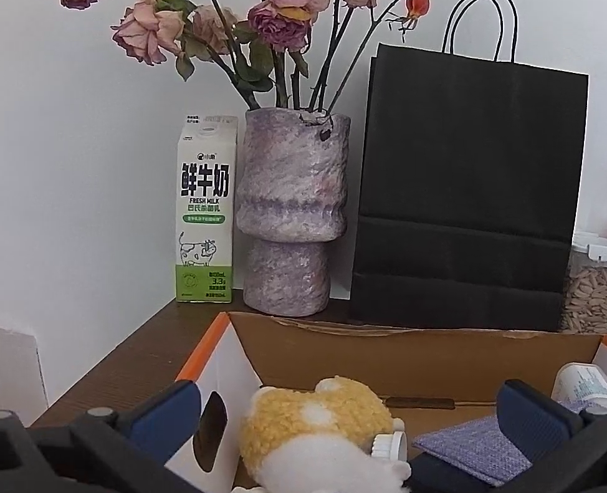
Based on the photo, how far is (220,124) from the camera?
22.05 inches

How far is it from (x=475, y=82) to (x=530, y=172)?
12.0 centimetres

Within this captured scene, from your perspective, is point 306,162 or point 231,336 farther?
point 306,162

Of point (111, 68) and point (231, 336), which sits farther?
point (111, 68)

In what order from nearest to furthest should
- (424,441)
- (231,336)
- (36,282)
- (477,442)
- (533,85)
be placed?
(477,442)
(424,441)
(231,336)
(533,85)
(36,282)

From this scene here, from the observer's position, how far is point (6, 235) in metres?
0.73

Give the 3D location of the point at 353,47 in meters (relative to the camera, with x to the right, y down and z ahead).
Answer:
(0.061, -0.261, 0.568)

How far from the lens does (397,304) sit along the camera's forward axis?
0.53 meters

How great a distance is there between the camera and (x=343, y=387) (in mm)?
287

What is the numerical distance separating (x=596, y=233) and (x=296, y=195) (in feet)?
1.43

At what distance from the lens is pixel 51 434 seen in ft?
0.28

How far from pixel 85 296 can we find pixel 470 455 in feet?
2.22

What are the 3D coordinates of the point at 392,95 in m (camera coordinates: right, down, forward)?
(0.097, -0.170, 0.495)

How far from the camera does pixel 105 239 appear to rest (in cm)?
69.5

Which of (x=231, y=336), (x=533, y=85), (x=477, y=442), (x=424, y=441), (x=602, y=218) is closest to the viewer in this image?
(x=477, y=442)

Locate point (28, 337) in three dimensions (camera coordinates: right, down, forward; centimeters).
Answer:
(-52.8, 16.4, 76.4)

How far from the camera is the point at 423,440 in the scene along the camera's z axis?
0.27 meters

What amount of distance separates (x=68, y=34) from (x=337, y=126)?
0.49 meters

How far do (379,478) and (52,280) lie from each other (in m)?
0.71

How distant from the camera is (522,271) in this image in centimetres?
49.7

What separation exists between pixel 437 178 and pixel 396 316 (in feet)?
0.55

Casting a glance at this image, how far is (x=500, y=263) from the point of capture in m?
0.50

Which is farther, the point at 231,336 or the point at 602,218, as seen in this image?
the point at 602,218
